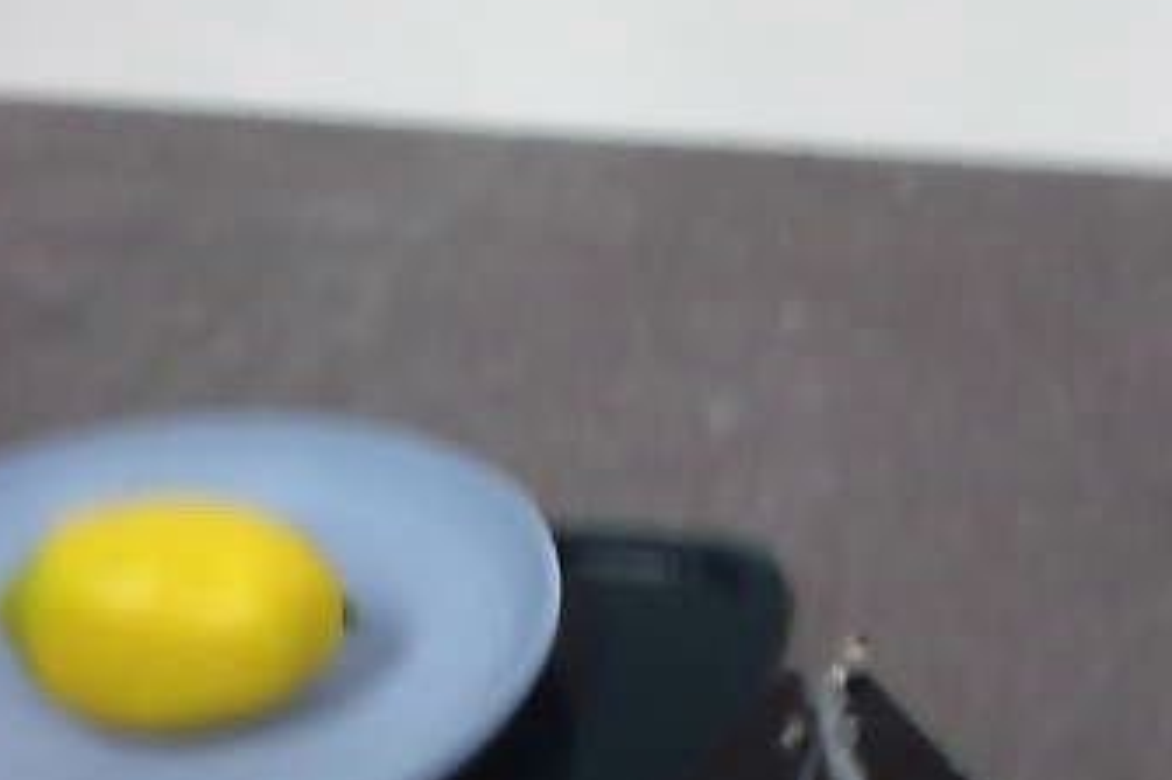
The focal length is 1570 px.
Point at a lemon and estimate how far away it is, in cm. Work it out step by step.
Location: (169, 613)
Endpoints: (171, 498), (171, 732)
Apparent span = 732 − 498 = 234 px
Actual span ≈ 5.6 cm
Depth = focal length × actual span / apparent span = 1570 × 5.6 / 234 = 37.6 cm
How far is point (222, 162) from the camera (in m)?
0.733
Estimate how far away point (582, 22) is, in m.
0.769
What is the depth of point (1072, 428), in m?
0.553
